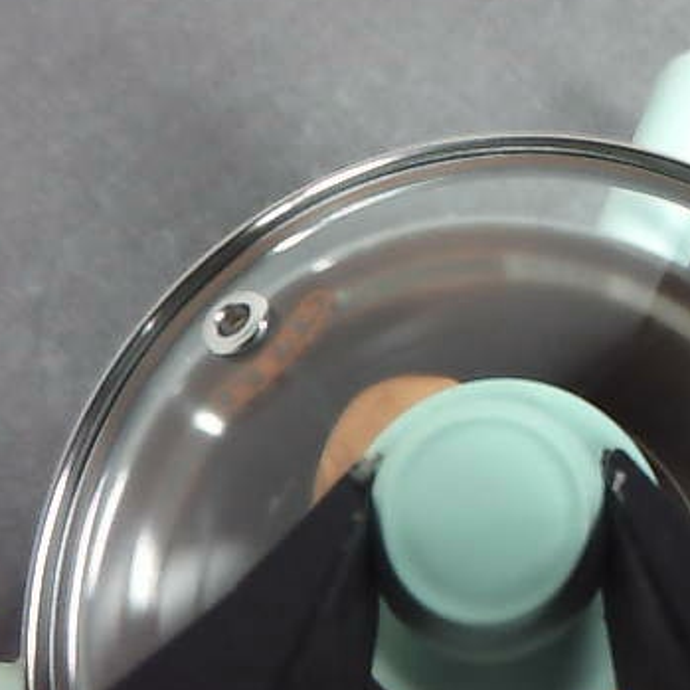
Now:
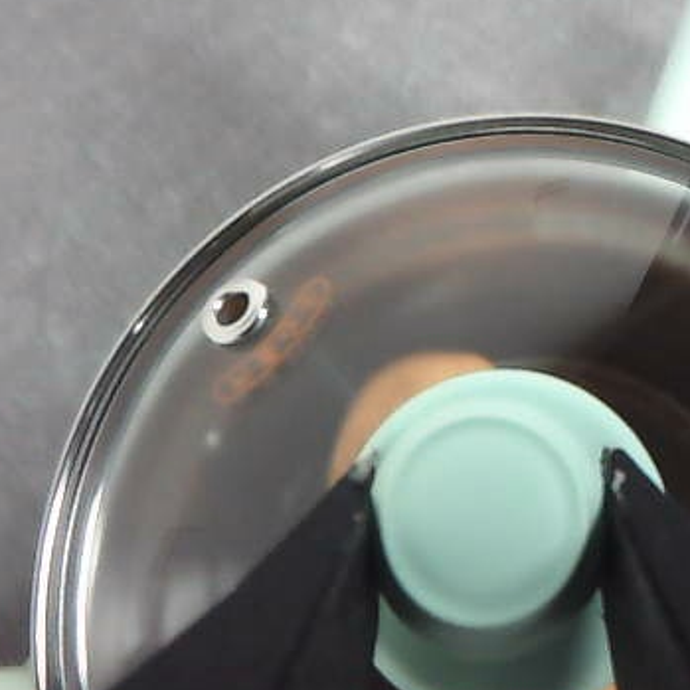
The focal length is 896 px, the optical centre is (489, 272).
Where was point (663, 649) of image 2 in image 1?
on the gripper
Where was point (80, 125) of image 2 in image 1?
[84, 167]
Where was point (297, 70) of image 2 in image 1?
[293, 124]
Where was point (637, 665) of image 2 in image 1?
on the gripper
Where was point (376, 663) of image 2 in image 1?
moved
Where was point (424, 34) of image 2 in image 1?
[412, 97]
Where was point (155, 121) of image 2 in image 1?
[156, 166]
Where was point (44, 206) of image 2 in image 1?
[46, 240]
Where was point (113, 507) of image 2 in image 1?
[129, 489]
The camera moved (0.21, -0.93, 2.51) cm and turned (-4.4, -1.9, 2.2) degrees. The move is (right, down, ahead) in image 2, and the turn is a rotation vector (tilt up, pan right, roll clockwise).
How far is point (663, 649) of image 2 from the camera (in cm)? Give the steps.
Same point in image 1: it moves with the camera, so can't triangulate
Depth ~ 8.7 cm
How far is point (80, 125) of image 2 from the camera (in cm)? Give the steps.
Same point in image 1: (84, 167)
Lens distortion: small
Without the rotation = (84, 167) rotated by (4.4, 1.9, -2.2) degrees = (110, 114)
Shift in x = 110 - 80 = 30 px
Pixels from centre = 110 - 489 = -379 px
Depth = (focal length * move right - pixels from centre * move ahead) / shift = (896 * 0.21 - (-379) * 2.51) / 30 = (188.16 - (-951.29)) / 30 = 1139.45 / 30 = 38.0 cm
